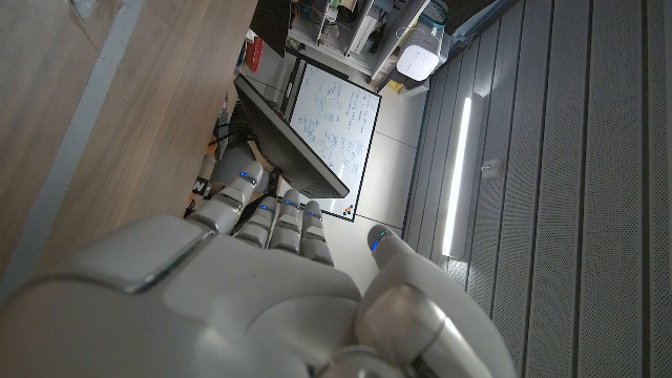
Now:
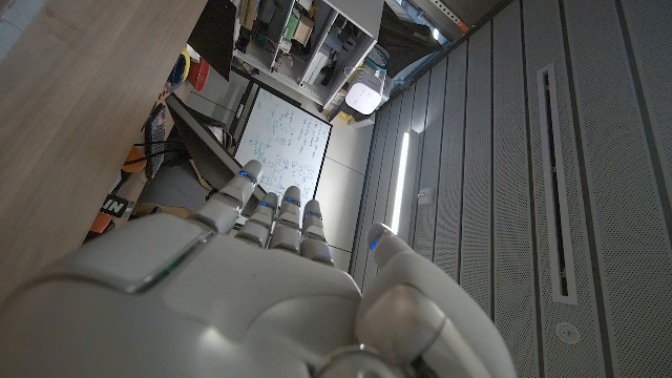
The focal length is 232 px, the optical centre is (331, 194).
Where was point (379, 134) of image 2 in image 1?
[434, 102]
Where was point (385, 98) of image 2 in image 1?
[443, 59]
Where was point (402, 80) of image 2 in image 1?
[463, 36]
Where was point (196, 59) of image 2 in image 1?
[252, 39]
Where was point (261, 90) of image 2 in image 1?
[308, 66]
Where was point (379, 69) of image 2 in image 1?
[436, 26]
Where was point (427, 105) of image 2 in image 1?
[495, 62]
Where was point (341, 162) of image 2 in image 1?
[391, 135]
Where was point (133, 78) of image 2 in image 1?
[214, 59]
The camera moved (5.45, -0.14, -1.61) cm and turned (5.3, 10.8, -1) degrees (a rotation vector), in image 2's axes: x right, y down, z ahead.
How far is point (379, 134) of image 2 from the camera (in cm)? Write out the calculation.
In image 1: (434, 102)
Lens distortion: small, but non-square pixels can throw off triangulation
Depth by eye ≈ 295.3 cm
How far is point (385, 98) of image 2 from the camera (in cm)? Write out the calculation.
In image 1: (443, 59)
Lens distortion: small, but non-square pixels can throw off triangulation
Depth by eye ≈ 240.8 cm
